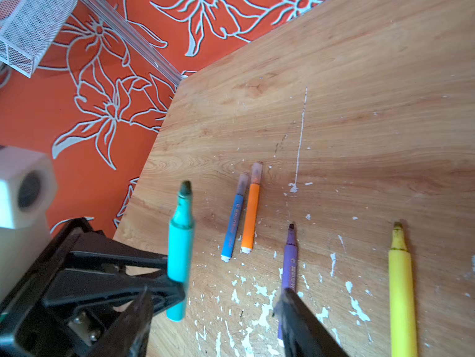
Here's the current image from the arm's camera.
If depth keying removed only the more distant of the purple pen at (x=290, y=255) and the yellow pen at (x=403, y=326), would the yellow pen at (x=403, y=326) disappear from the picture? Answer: no
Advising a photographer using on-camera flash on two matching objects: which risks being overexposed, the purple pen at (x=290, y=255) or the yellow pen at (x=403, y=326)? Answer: the yellow pen
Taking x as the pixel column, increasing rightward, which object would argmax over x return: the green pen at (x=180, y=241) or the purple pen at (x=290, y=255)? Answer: the purple pen
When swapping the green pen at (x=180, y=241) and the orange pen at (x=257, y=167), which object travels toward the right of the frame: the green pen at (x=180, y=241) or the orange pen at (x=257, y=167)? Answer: the green pen
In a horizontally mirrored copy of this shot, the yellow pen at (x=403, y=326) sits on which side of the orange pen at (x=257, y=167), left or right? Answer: left
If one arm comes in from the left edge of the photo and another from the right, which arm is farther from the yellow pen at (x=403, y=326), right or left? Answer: left
